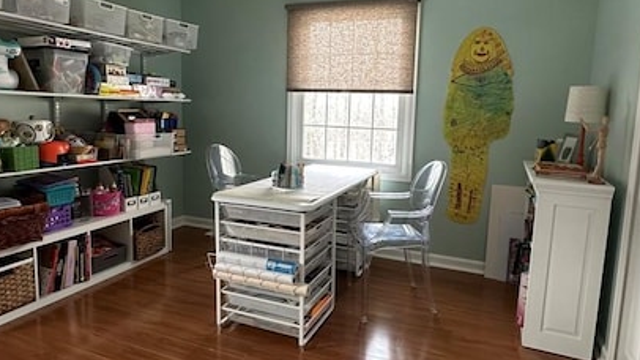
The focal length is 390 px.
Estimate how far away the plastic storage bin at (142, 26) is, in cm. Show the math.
Opposite edges: (126, 22), (163, 31)
Physical size ≈ 29.9 cm
Size in the image = √((163 - 126)² + (31 - 22)²) = 38 px
Depth = focal length × physical size / size in the image = 390 × 29.9 / 38 = 306.9 cm
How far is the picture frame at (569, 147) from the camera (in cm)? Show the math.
Opposite edges: (567, 133), (567, 164)
Physical size ≈ 19.9 cm
Size in the image = 164 - 133 = 31 px
Depth = focal length × physical size / size in the image = 390 × 19.9 / 31 = 250.4 cm
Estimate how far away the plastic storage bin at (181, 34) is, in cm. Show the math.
Opposite edges: (163, 34), (199, 34)
Physical size ≈ 30.3 cm
Size in the image = 199 - 163 = 36 px
Depth = focal length × physical size / size in the image = 390 × 30.3 / 36 = 328.2 cm
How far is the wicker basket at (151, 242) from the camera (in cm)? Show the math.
Opposite edges: (148, 224), (148, 257)
Physical size ≈ 26.8 cm
Size in the image = 257 - 224 = 33 px
Depth = focal length × physical size / size in the image = 390 × 26.8 / 33 = 316.7 cm
